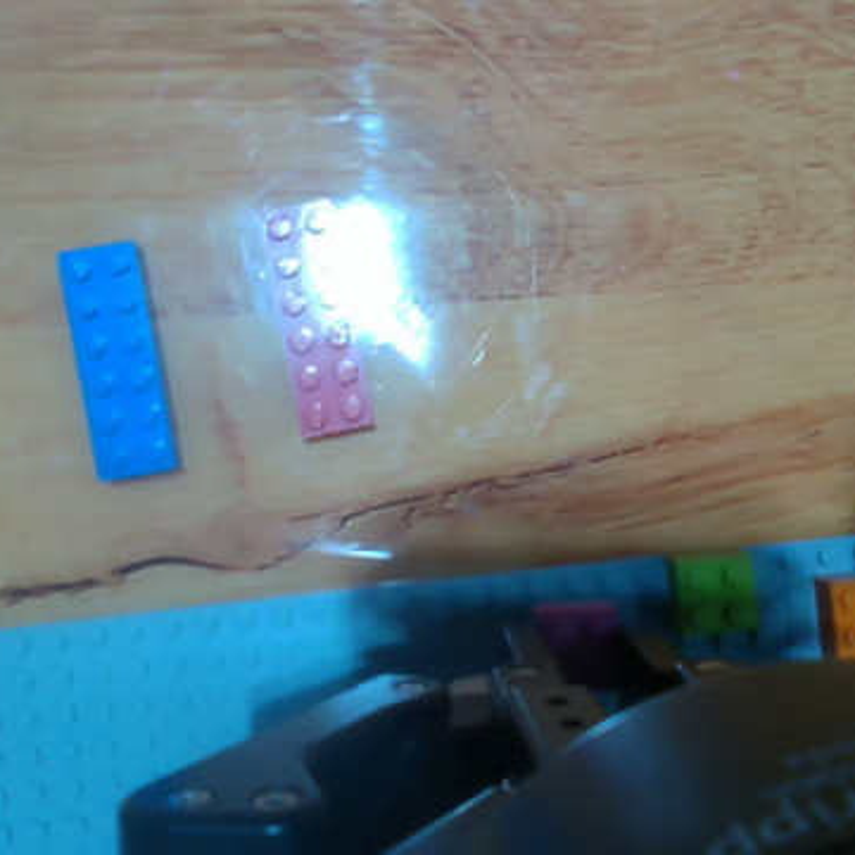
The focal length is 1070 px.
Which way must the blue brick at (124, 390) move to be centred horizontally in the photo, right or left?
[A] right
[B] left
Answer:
A
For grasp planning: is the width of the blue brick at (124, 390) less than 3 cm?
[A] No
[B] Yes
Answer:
B
